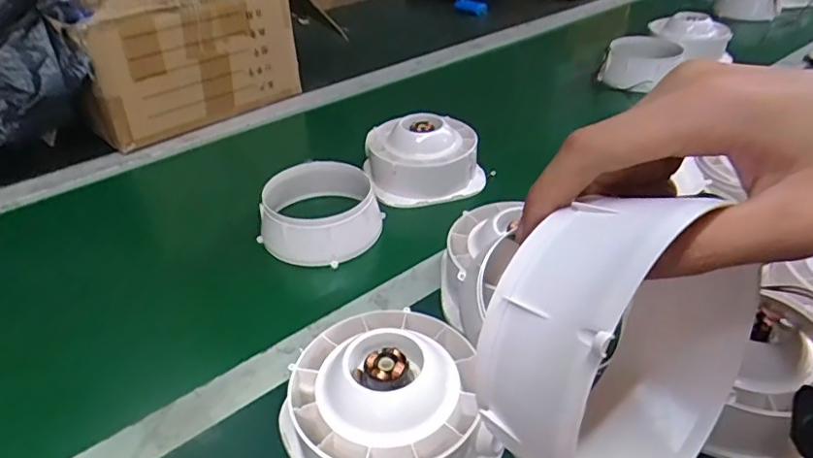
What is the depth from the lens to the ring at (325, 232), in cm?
59.4
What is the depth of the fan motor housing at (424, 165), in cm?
67.3
